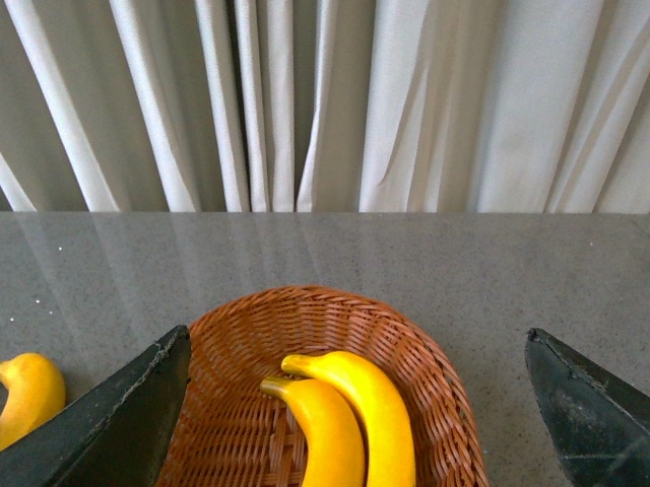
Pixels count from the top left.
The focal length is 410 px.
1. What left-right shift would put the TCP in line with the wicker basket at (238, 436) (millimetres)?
76mm to the left.
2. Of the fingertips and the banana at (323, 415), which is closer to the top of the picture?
The fingertips.
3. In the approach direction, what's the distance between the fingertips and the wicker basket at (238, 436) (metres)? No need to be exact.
0.12m.
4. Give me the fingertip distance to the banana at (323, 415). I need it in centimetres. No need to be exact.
21cm.
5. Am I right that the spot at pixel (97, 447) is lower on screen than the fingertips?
Yes.
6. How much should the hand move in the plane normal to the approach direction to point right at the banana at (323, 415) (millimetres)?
10mm to the left; 176mm down.
